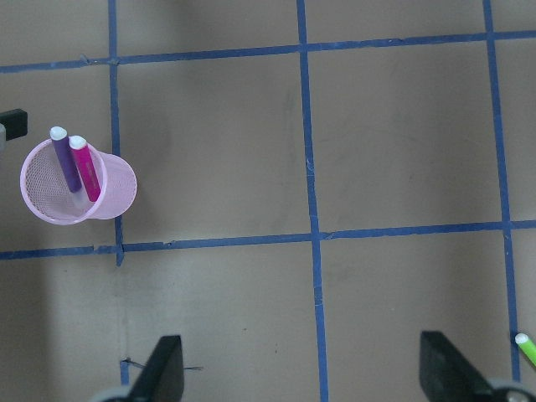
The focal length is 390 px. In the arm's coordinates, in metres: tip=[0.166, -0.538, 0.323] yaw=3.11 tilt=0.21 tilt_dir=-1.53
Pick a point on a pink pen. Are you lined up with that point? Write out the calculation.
Pink pen: pixel (77, 142)
Where the gripper would land: (285, 272)
Gap right in the picture ≈ -0.201 m
Gap up in the picture ≈ 0.139 m
Picture right, in the arm's axes = (cos(yaw), sin(yaw)) = (cos(3.11), sin(3.11)) = (-1.000, 0.032)
Picture up, in the arm's axes = (-sin(yaw), cos(yaw)) = (-0.032, -1.000)
Move = gap right × picture right + gap up × picture up = -0.201 × (-1.000, 0.032) + 0.139 × (-0.032, -1.000) = (0.197, -0.145) m
Target = tip + move = (0.166, -0.538) + (0.197, -0.145) = (0.363, -0.683) m
Length of the move = √(0.197² + (-0.145)²) = 0.245 m
Lined up (within 0.02 m)? 0.245 ≥ 0.02, so no
